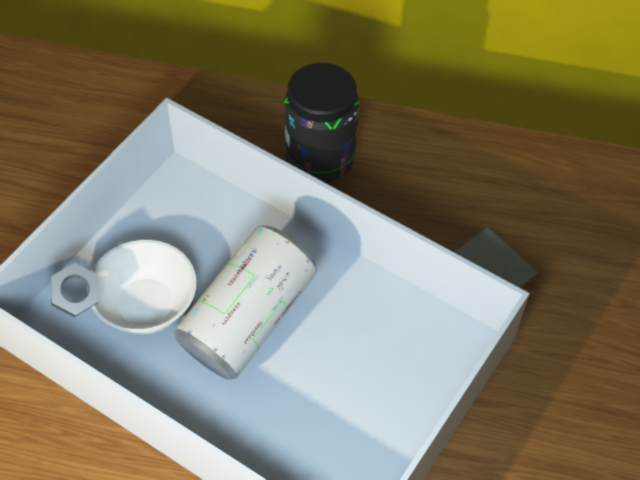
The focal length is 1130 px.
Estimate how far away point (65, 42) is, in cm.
146.1
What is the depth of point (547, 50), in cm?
128.4
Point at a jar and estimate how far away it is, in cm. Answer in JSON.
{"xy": [321, 121], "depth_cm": 101.2}
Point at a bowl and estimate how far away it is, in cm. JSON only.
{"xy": [143, 286], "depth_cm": 101.3}
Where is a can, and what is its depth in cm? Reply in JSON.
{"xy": [246, 301], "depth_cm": 92.6}
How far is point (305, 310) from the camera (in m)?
1.01
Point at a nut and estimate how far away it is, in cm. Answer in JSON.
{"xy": [82, 274], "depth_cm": 95.0}
